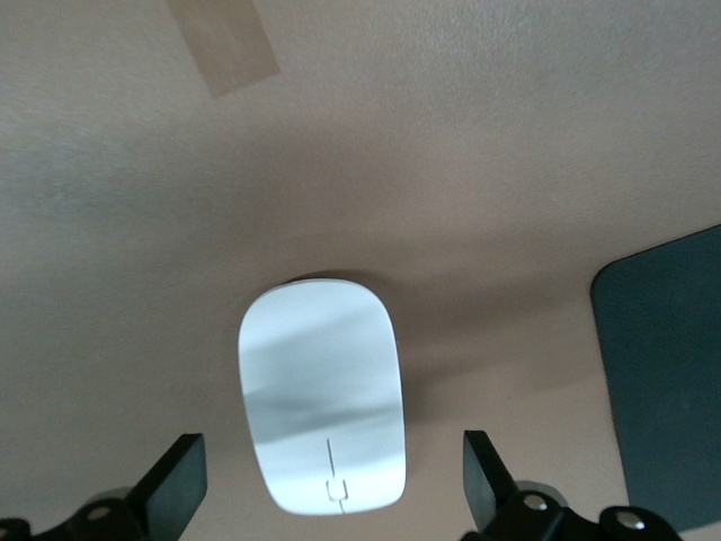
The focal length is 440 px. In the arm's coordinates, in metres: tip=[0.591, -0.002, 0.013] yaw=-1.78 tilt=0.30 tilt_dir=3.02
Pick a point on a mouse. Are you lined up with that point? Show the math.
Mouse: at (323, 408)
Spot straight below the gripper: (337, 422)
Error right in the picture ≈ -0.006 m
Error up in the picture ≈ 0.007 m
Picture right, in the arm's axes = (cos(yaw), sin(yaw)) = (cos(-1.78), sin(-1.78)) = (-0.208, -0.978)
Picture up, in the arm's axes = (-sin(yaw), cos(yaw)) = (0.978, -0.208)
Move = error right × picture right + error up × picture up = -0.006 × (-0.208, -0.978) + 0.007 × (0.978, -0.208) = (0.008, 0.004) m
New position = tip + move = (0.591, -0.002) + (0.008, 0.004) = (0.599, 0.002) m
Length of the move = √(0.008² + 0.004²) = 0.009 m
Lined up (within 0.02 m)? 0.009 < 0.02, so yes
